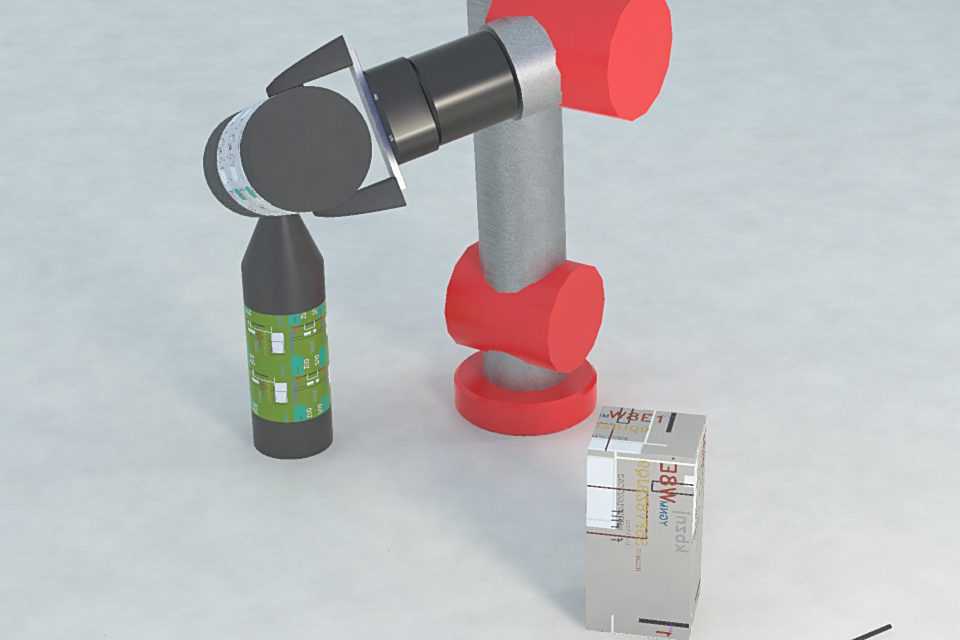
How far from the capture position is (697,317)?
7.135 ft

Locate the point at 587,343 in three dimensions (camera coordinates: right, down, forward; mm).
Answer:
(104, 23, 1959)

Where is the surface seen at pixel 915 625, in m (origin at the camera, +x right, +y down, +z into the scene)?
(0.353, 0.248, 1.649)

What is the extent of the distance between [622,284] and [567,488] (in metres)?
0.450

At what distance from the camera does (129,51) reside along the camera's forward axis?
9.929 feet

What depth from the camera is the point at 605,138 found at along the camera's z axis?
266.7 centimetres

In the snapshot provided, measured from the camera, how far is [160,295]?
224.5 centimetres

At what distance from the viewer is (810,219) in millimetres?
2412

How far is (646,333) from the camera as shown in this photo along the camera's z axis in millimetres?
2141

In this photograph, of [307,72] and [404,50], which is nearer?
[307,72]

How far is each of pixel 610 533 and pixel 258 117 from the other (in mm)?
444

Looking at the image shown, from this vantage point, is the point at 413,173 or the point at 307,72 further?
the point at 413,173

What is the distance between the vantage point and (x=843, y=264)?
2.293 m

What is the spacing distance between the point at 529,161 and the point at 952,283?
63.2 cm

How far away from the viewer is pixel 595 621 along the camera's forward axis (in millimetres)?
1644

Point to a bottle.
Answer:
(287, 339)

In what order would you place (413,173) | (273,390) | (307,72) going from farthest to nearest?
1. (413,173)
2. (273,390)
3. (307,72)

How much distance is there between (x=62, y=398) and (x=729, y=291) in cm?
72.9
